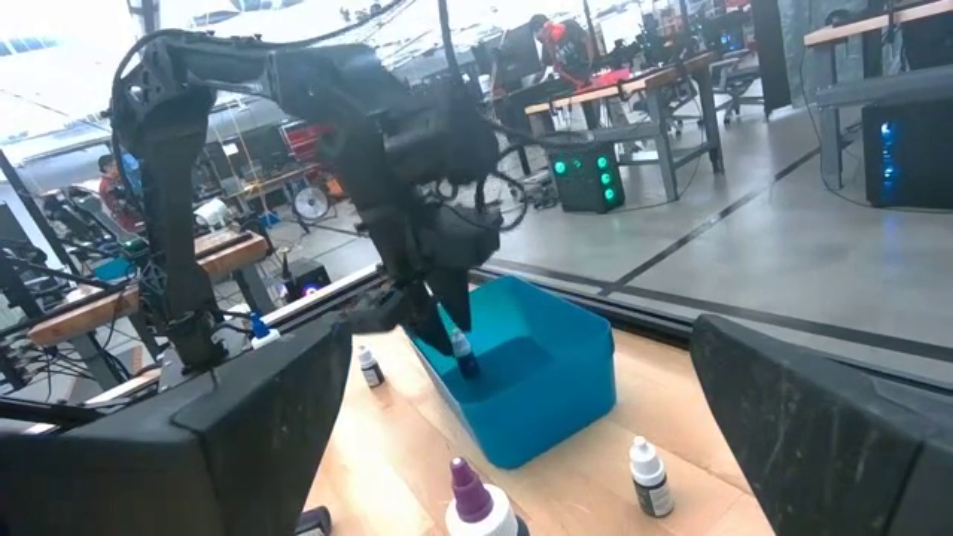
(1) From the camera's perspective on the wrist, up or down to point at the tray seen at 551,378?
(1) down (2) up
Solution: (1) down
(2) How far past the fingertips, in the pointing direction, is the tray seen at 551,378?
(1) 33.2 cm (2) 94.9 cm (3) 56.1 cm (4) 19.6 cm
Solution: (4) 19.6 cm
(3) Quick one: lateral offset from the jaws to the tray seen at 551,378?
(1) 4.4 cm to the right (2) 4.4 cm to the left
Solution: (1) 4.4 cm to the right
